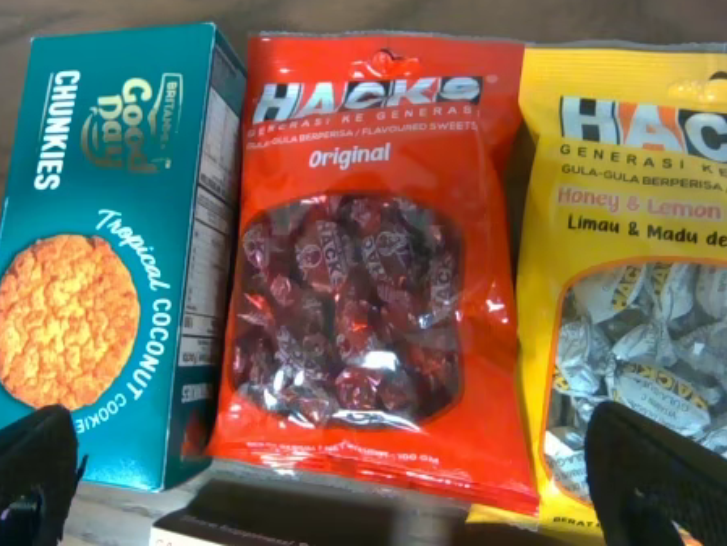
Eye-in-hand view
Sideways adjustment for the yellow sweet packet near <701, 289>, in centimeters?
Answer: right 10.7 cm
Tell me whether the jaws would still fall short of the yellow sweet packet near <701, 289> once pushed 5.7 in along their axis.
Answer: no
